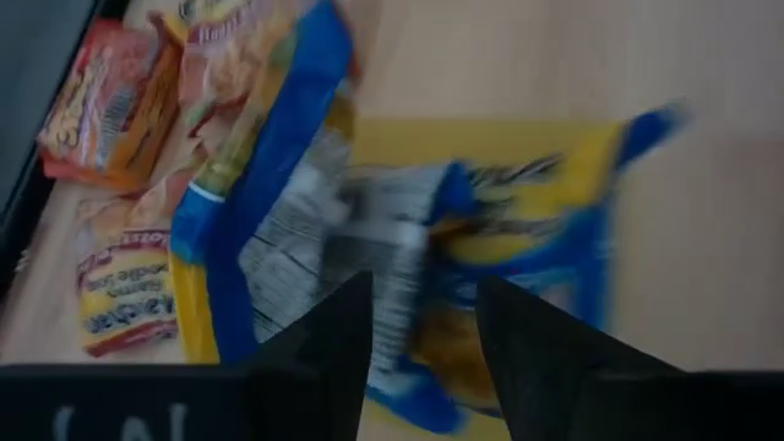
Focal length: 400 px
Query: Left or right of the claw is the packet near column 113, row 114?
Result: left
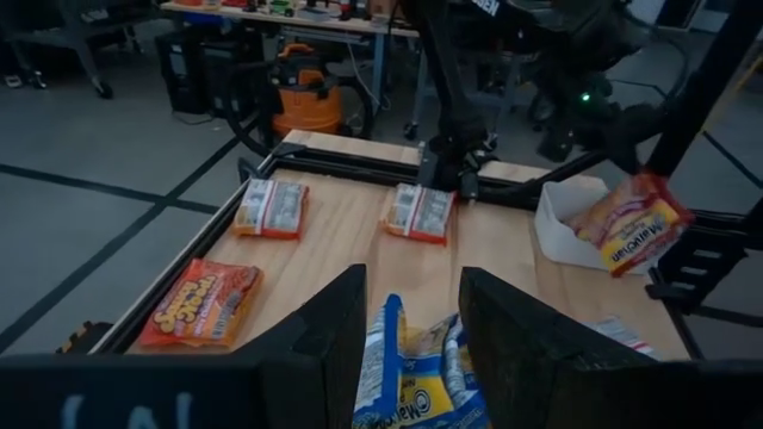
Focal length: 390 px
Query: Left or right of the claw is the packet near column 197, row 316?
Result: left
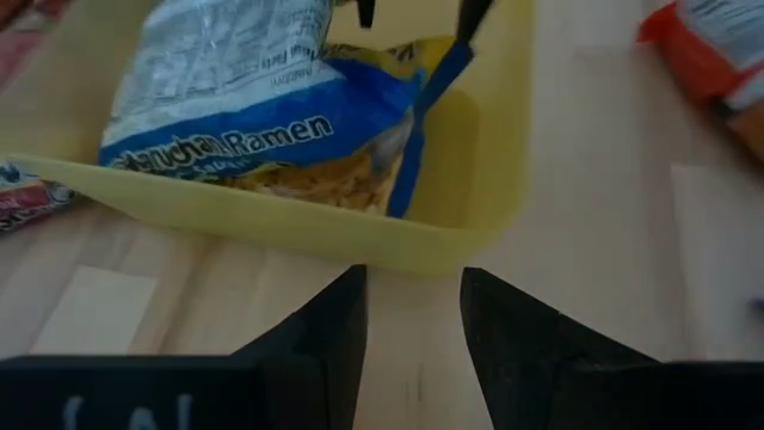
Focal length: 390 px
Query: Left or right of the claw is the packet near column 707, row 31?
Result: right
